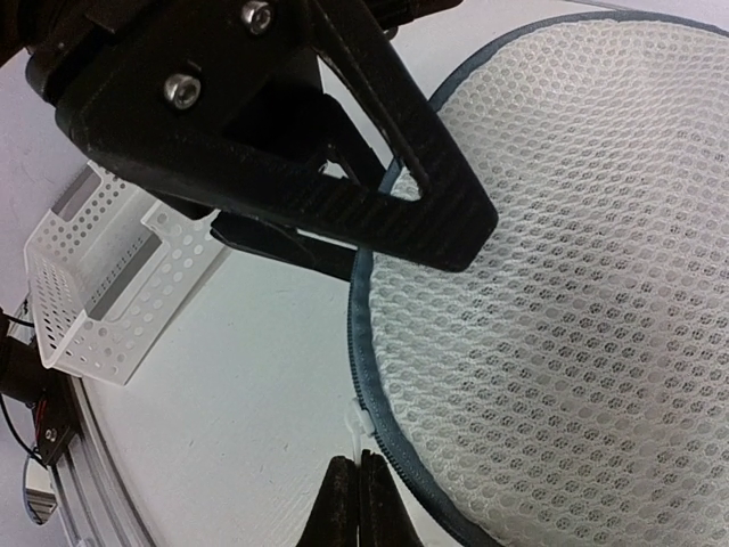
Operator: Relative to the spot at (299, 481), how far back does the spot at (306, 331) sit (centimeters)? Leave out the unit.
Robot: 5.3
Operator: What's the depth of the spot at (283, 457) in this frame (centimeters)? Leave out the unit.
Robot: 22.0
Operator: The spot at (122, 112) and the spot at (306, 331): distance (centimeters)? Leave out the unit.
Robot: 21.4
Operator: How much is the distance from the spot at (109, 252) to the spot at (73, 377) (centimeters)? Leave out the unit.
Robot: 16.9
